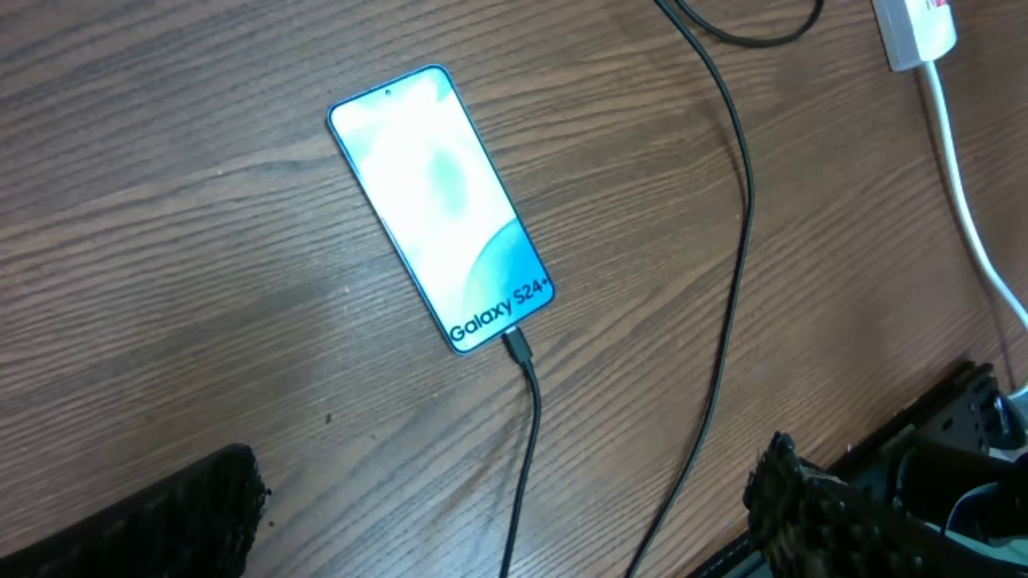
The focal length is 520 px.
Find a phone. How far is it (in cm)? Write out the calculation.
Location: (402, 127)
Edges: (381, 85), (503, 329)
Size in the image = sqrt((503 - 381)^2 + (329 - 85)^2) = 273 px
Actual size ≈ 15.6 cm
Distance = focal length * actual size / size in the image = 520 * 15.6 / 273 = 29.7 cm
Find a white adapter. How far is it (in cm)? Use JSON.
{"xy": [908, 40], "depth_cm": 43.7}
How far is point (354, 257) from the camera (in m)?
0.292
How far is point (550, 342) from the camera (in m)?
0.337
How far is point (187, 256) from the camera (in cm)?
26.2
